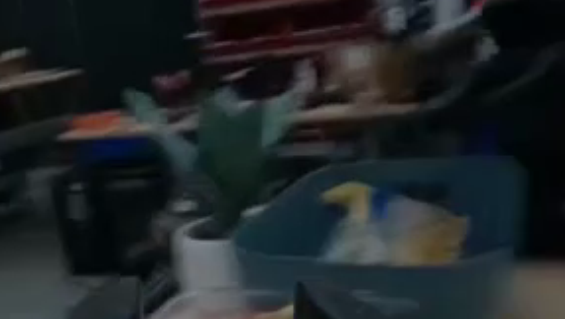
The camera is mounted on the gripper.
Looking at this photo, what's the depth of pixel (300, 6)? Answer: 3.969 m
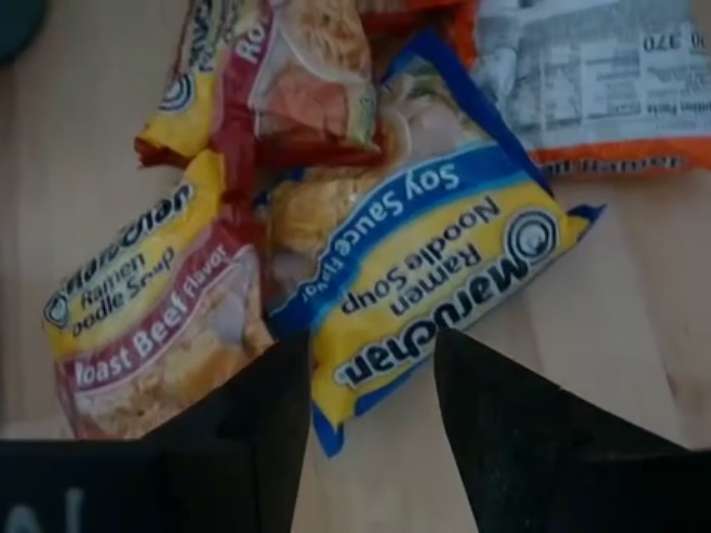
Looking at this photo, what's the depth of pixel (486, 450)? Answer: 0.080 m
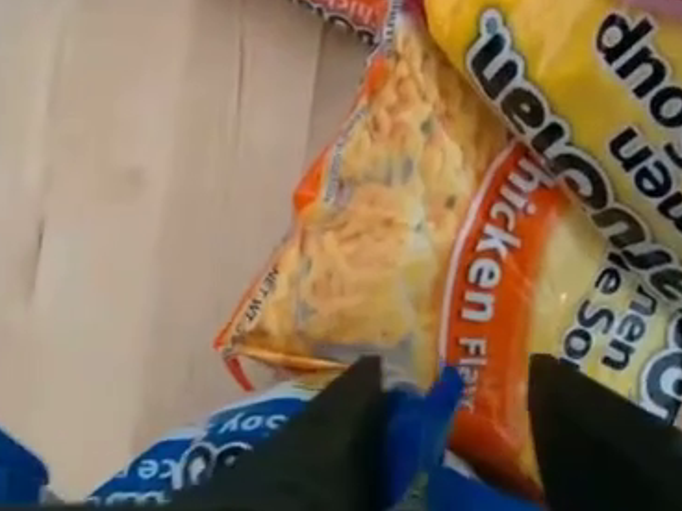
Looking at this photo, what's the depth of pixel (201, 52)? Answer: 0.208 m
